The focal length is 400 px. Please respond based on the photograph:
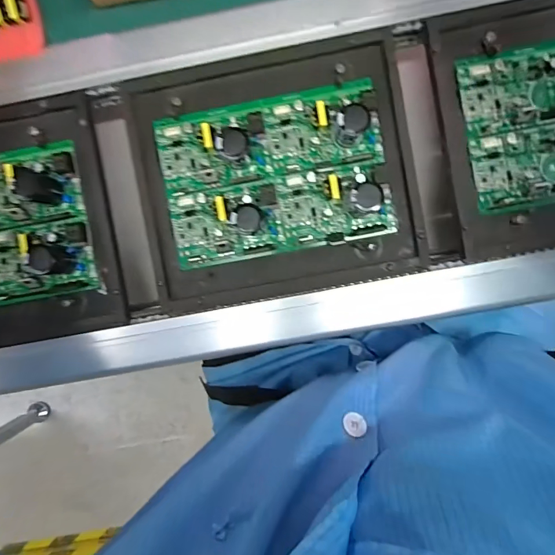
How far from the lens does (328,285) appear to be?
0.41 meters

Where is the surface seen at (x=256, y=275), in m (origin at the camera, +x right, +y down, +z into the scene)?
(-0.021, -0.002, 0.406)

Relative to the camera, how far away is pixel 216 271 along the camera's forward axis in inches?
15.94

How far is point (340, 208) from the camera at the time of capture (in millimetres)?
400

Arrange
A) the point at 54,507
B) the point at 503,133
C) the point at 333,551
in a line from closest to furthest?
the point at 333,551
the point at 503,133
the point at 54,507

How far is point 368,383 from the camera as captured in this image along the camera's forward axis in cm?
35.1

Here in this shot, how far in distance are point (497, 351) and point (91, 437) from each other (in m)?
1.16

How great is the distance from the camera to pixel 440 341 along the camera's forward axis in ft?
1.35

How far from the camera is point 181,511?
0.877 feet

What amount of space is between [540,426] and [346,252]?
210 mm

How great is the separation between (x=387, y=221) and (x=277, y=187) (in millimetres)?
114

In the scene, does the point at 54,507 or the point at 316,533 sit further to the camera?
the point at 54,507

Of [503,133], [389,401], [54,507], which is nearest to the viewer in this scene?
[389,401]

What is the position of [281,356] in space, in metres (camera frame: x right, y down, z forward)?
(0.006, 0.103, 0.525)

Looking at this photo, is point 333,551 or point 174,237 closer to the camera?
point 333,551

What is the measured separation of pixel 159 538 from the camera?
0.25m

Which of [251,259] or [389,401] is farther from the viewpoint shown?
[251,259]

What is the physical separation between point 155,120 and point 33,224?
16.5 cm

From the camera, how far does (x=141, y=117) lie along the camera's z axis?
394mm

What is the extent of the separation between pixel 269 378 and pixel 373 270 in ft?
0.72

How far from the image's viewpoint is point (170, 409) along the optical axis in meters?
1.17

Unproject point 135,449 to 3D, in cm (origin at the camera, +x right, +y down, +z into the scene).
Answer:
(-41.7, 50.3, 117.5)

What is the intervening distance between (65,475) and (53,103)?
113.5 centimetres
